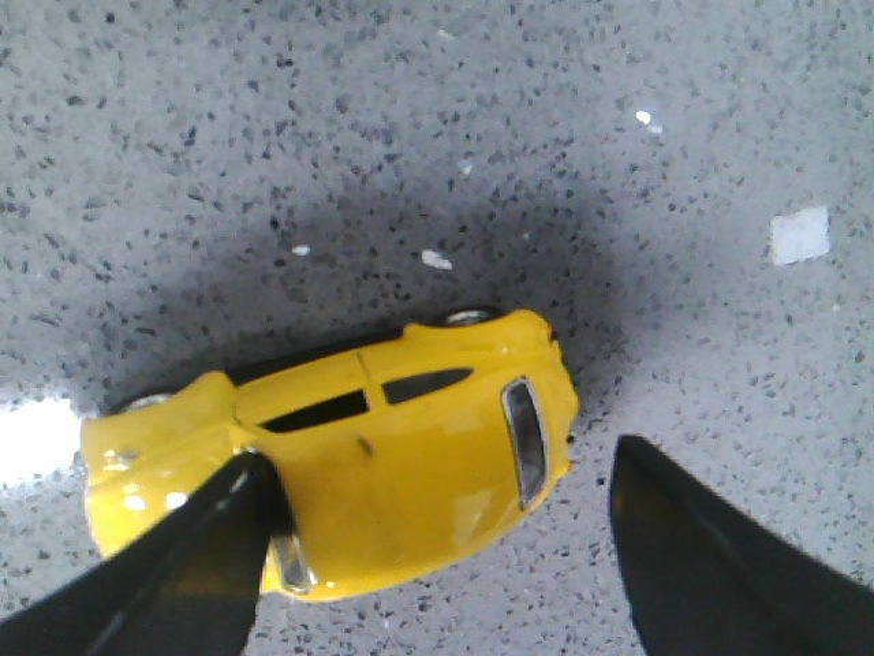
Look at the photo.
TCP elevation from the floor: 4.6 cm.
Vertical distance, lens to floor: 15.0 cm.
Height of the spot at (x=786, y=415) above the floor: 0.0 cm.
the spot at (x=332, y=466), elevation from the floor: 4.4 cm.
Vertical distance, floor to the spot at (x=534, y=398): 3.8 cm.
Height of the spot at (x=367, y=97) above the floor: 0.0 cm.
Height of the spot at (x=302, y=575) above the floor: 4.6 cm.
